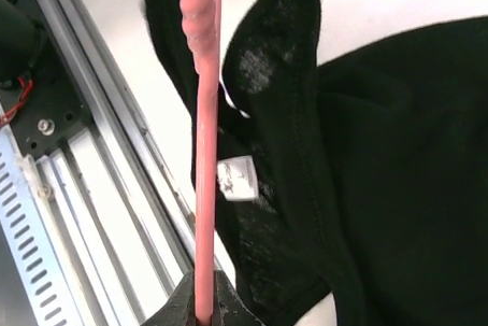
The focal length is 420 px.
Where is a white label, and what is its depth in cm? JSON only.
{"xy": [237, 178], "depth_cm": 21.5}
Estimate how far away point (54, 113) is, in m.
0.35
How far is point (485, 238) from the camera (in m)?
0.19
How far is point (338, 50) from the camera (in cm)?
28.0
